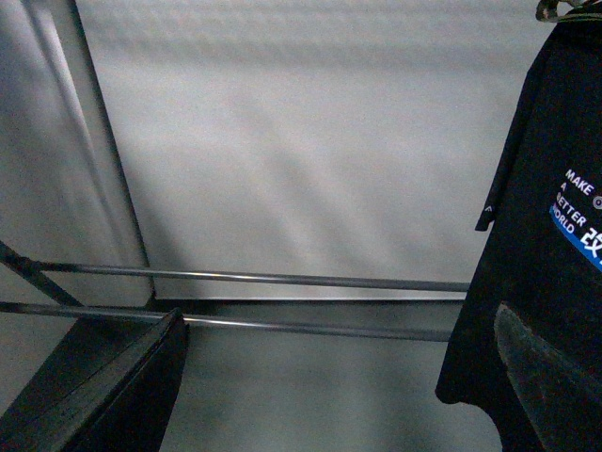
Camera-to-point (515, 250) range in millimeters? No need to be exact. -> ~577 mm
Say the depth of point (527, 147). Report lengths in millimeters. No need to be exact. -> ~534 mm
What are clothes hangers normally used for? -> They are used for hanging up clothes so they stay neat.
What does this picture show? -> A dark piece of clothing with a printed design hangs on the right, in front of a pale, shiny backdrop with two horizontal metal bars, and dark gripper fingers show at the lower edges.
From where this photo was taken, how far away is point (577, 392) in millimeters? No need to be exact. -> ~73 mm
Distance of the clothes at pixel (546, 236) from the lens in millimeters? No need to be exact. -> ~533 mm
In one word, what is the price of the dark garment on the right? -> Unknown
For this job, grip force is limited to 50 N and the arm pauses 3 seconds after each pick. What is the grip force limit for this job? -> The grip force limit is 50 N.
